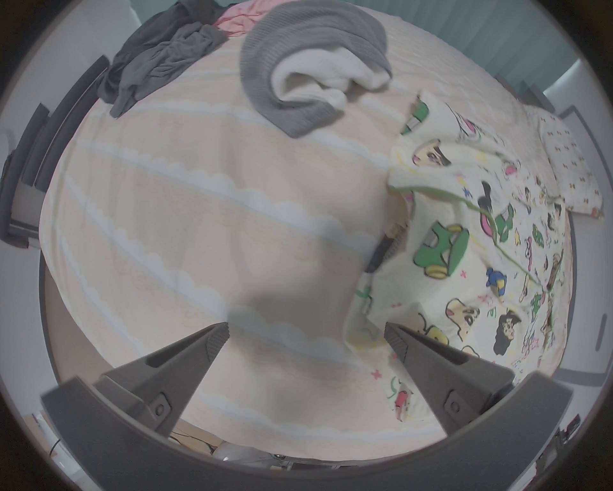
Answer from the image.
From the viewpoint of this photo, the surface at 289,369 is 10 centimetres away.
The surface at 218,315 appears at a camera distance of 10 centimetres.
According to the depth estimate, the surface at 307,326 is 10 centimetres from the camera.
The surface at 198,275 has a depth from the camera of 10 centimetres.
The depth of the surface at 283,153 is 12 centimetres.
